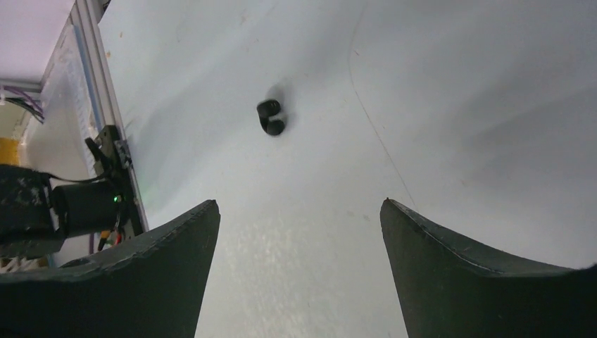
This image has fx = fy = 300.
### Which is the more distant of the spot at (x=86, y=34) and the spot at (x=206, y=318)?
the spot at (x=86, y=34)

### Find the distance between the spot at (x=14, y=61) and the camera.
51.9 centimeters

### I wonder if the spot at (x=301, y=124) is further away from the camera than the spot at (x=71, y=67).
no

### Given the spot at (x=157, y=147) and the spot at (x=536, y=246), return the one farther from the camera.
the spot at (x=157, y=147)

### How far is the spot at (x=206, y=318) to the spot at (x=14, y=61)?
56.6 centimeters

